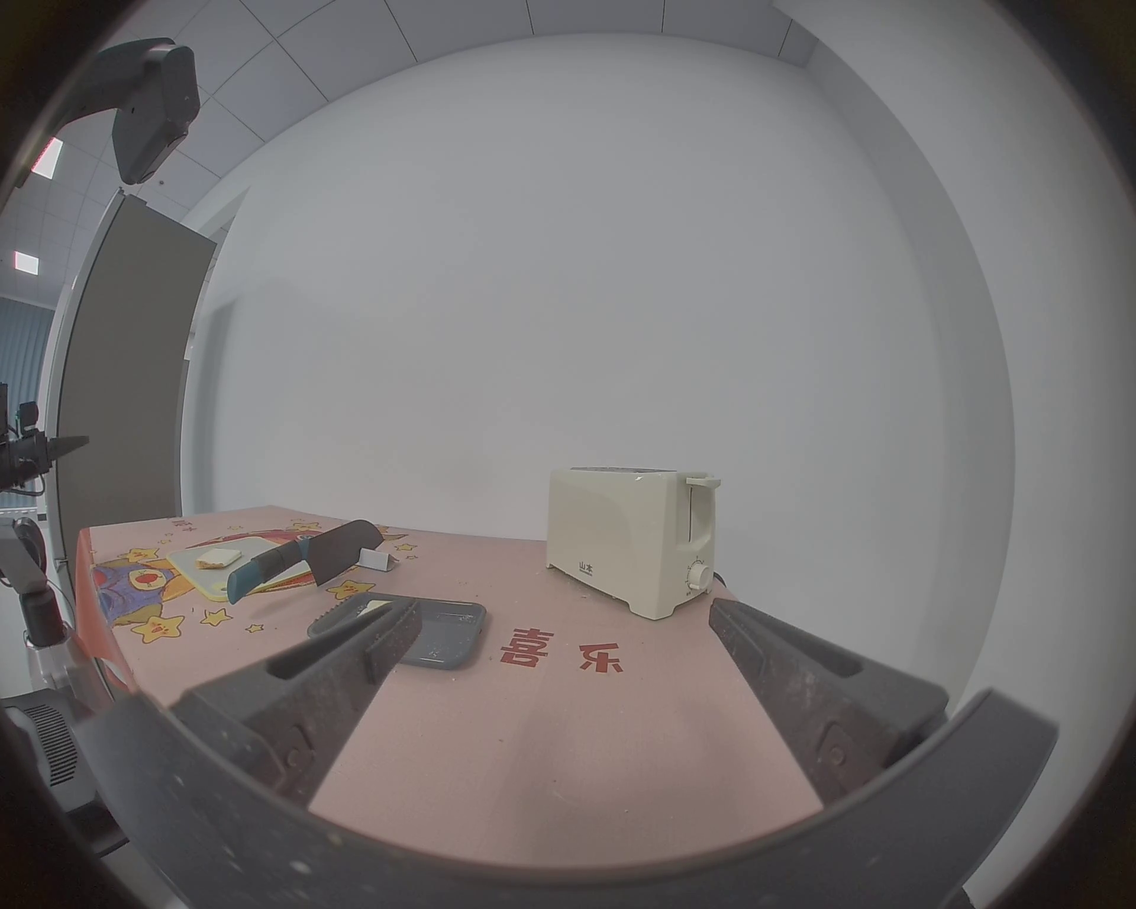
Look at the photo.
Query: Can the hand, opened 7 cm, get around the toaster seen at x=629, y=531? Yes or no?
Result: no
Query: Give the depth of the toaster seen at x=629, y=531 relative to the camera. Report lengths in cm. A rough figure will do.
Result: ~34 cm
